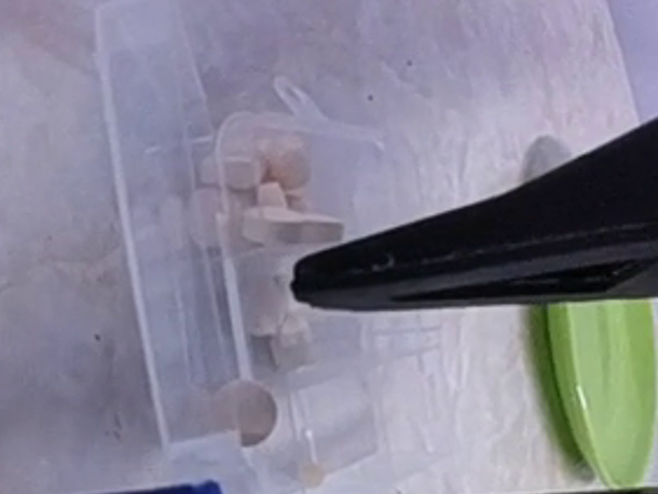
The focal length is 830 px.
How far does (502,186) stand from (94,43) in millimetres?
194

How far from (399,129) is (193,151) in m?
0.093

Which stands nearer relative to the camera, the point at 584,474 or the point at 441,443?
the point at 441,443

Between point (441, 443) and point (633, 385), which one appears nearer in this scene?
point (441, 443)

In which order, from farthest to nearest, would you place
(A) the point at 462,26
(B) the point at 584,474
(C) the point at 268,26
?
(B) the point at 584,474, (A) the point at 462,26, (C) the point at 268,26

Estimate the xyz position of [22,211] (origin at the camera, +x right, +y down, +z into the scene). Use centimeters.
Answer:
(-4.8, -0.6, 12.5)

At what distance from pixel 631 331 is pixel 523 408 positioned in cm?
13.9

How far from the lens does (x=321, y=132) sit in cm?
20.3

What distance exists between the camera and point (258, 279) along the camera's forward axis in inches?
6.74

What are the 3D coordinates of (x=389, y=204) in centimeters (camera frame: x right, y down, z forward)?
(1.7, -1.2, 22.8)

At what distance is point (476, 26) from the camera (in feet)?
1.031

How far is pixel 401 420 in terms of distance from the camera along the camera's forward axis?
0.213 meters

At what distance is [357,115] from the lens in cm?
22.0

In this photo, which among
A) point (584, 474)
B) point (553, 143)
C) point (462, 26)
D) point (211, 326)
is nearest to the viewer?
point (211, 326)

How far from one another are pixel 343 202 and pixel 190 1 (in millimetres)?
64

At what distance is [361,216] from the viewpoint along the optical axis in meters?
0.212

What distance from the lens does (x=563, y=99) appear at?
1.325ft

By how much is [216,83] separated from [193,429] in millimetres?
72

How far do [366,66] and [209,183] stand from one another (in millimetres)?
84

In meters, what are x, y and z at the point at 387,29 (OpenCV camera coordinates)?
(0.018, -0.066, 0.247)

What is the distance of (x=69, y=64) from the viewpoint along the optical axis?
0.453 feet

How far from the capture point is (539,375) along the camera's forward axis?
1.006ft

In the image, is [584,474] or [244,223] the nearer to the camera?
[244,223]
